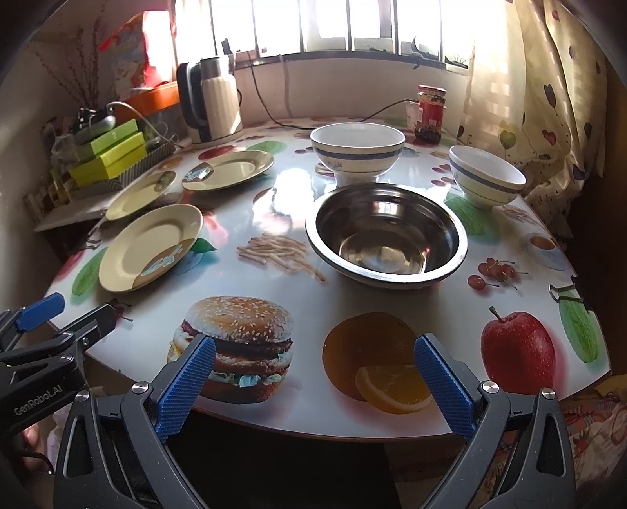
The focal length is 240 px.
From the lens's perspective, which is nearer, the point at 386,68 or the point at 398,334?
the point at 398,334

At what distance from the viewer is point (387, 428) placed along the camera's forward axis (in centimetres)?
11.1

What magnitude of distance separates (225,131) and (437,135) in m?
0.50

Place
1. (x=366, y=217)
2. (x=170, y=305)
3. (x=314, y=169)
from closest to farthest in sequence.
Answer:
(x=170, y=305) < (x=366, y=217) < (x=314, y=169)

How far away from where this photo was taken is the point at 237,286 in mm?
194

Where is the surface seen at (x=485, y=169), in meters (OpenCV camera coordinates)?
(0.244, -0.137, 0.257)

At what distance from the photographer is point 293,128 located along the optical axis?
0.55 m

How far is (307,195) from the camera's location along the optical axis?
0.947 feet

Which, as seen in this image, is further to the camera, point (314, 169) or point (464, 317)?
point (314, 169)

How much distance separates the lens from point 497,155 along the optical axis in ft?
1.46

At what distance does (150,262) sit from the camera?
0.22 m

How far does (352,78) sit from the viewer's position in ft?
1.80

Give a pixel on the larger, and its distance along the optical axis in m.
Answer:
[357, 152], 0.220 m

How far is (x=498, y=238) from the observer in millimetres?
216

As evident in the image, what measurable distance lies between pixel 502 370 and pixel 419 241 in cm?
13.5

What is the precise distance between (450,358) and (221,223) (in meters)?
0.26

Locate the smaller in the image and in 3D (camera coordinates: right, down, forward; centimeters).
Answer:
(486,176), at (19.1, -9.8, 20.1)

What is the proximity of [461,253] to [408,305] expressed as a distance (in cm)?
5.6

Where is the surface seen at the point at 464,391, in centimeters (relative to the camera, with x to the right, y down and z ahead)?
(5.2, 4.3, 6.3)
